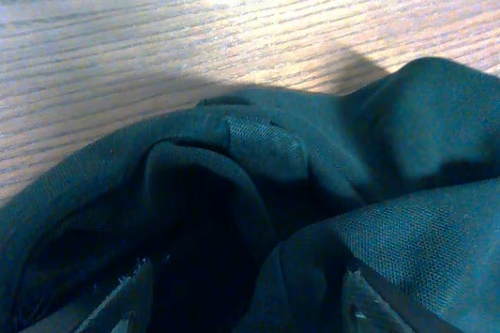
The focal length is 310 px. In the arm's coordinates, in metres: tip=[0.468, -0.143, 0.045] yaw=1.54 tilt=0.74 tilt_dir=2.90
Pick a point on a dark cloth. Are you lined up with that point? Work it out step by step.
Dark cloth: pixel (410, 136)
Where the gripper would land if lowered straight down: (222, 264)
Error right in the picture ~ 0.090 m
Error up in the picture ~ 0.062 m
Picture right, in the arm's axes = (cos(yaw), sin(yaw)) = (cos(1.54), sin(1.54)) = (0.031, 1.000)
Picture up, in the arm's axes = (-sin(yaw), cos(yaw)) = (-1.000, 0.031)
Move = error right * picture right + error up * picture up = 0.090 * (0.031, 1.000) + 0.062 * (-1.000, 0.031) = (-0.059, 0.092) m
Target = tip + move = (0.468, -0.143) + (-0.059, 0.092) = (0.409, -0.051) m
Length of the move = sqrt((-0.059)**2 + 0.092**2) = 0.109 m
Lined up (within 0.02 m)? 0.109 >= 0.02, so no
